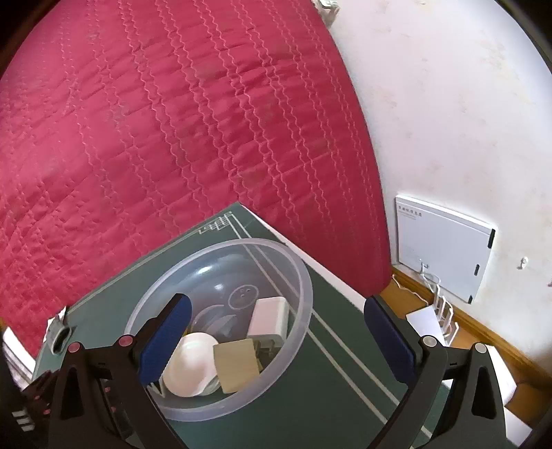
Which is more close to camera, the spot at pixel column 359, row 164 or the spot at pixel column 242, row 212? the spot at pixel column 242, row 212
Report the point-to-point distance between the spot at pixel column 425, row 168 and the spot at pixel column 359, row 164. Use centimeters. 22.1 cm
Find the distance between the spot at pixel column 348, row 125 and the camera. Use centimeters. 56.9 cm
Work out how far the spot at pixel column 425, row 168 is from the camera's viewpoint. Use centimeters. 51.2 cm
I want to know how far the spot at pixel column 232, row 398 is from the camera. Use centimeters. 10.1 cm
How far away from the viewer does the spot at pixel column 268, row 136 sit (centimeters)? 49.5 cm
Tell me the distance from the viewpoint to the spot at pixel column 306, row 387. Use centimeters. 12.5 cm
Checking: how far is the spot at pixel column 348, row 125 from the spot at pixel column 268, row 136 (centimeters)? 26.8 cm
